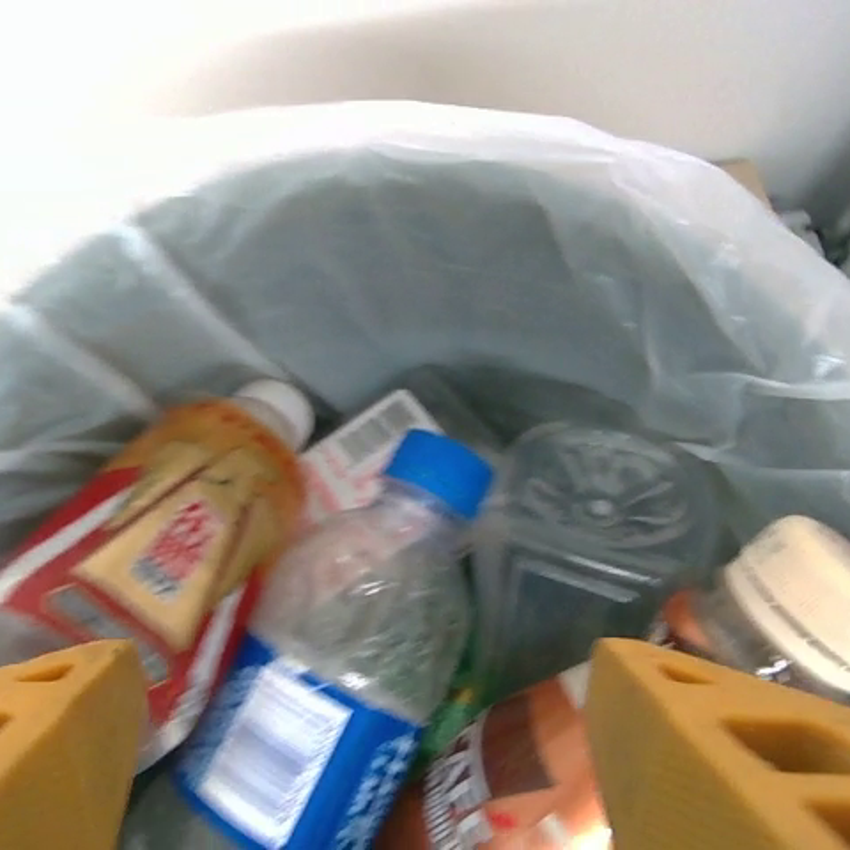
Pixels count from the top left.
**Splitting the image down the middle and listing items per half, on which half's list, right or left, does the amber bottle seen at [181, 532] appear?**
left

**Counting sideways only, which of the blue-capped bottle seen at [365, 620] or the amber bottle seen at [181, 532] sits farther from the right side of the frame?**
the amber bottle

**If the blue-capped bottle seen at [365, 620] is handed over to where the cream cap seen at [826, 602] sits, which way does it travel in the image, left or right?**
right

